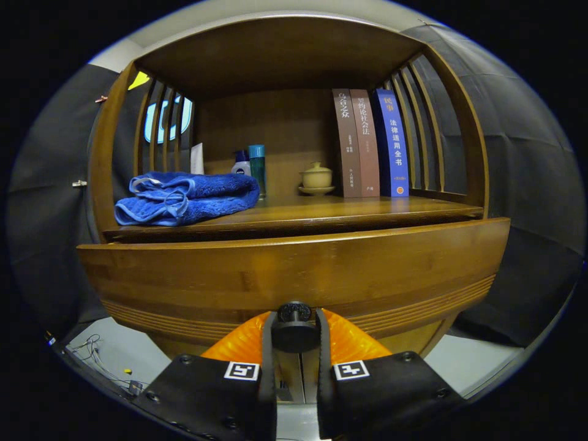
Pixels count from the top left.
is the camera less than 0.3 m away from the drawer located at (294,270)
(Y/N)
Y
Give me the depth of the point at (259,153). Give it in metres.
0.419 m
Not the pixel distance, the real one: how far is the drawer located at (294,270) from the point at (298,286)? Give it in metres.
0.015 m
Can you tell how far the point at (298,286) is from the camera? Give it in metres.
0.140 m
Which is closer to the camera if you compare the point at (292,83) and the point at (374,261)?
The point at (374,261)
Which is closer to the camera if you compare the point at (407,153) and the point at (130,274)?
The point at (130,274)
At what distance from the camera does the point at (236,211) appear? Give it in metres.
0.261 m
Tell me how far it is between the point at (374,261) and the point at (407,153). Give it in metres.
0.353 m
